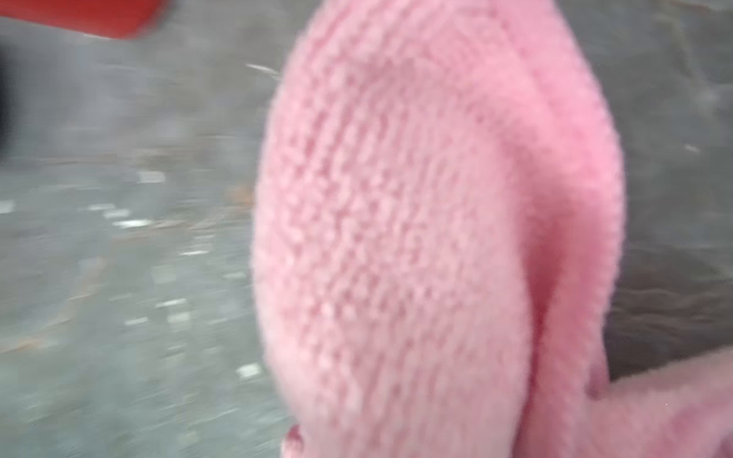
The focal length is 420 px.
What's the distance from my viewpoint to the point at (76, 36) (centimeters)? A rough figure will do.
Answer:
The distance from the camera to the point at (76, 36) is 19 centimeters.
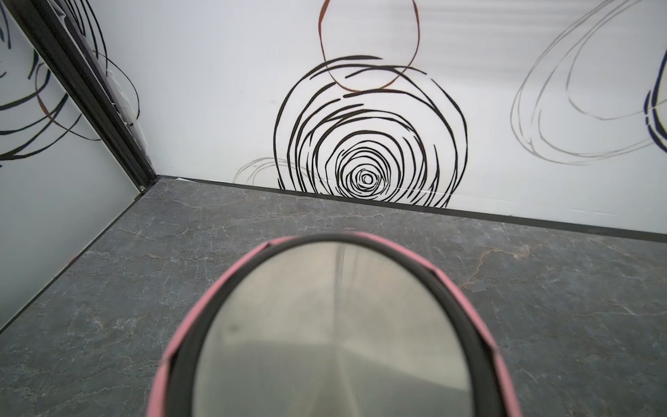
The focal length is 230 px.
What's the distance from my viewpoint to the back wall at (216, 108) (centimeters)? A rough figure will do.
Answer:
The distance from the camera to the back wall at (216, 108) is 38 centimeters.
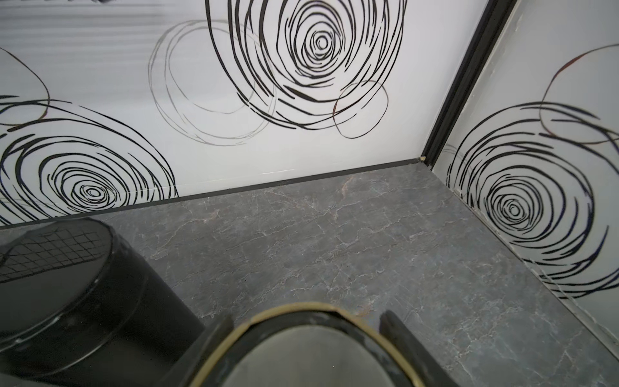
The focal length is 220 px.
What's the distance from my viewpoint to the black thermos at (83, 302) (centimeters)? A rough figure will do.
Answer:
The distance from the camera to the black thermos at (83, 302) is 9 centimeters.
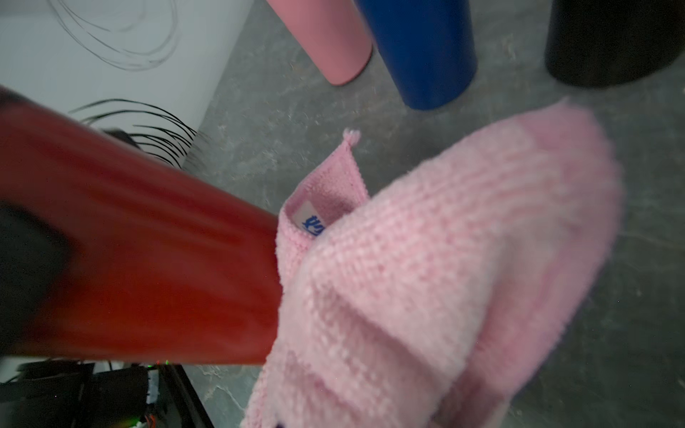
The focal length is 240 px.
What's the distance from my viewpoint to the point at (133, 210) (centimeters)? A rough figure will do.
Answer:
The distance from the camera to the point at (133, 210) is 7 centimeters.
